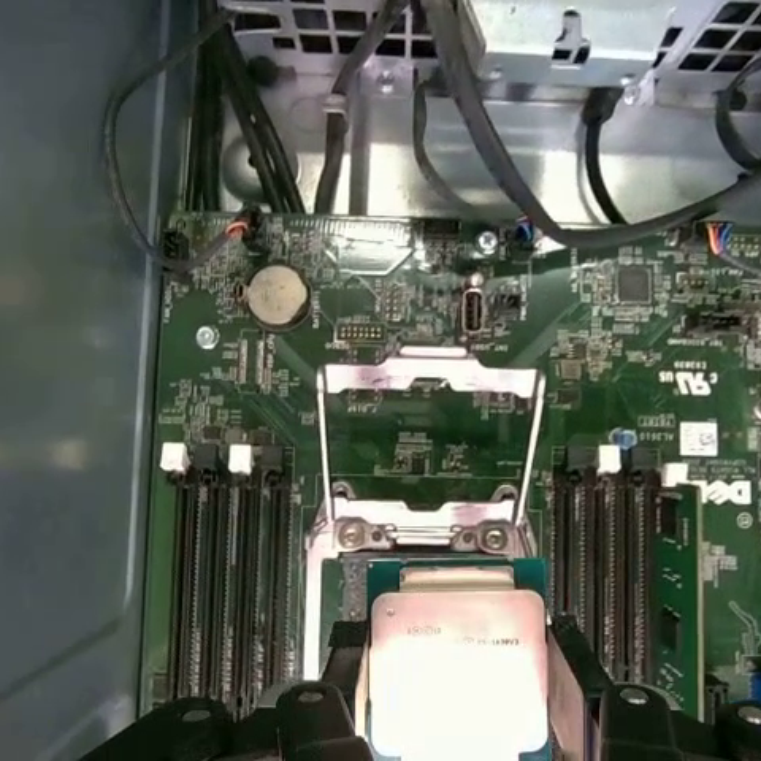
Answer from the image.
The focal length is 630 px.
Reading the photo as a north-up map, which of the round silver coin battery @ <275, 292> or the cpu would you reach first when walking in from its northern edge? The round silver coin battery
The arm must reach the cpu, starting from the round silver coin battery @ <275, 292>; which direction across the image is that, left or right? Right
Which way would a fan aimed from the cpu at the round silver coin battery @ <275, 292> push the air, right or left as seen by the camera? Left
